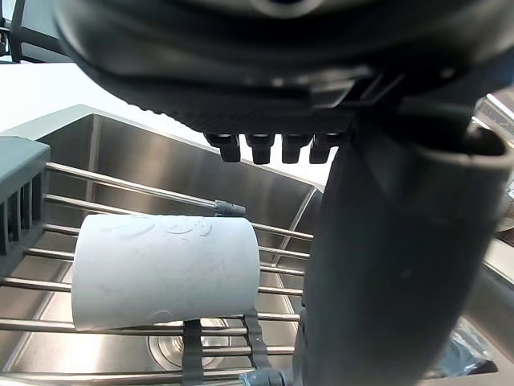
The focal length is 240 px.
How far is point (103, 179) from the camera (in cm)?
20.7
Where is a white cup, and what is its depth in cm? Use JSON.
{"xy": [147, 269], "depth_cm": 14.0}
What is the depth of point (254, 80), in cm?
4.7
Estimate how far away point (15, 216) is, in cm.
15.9
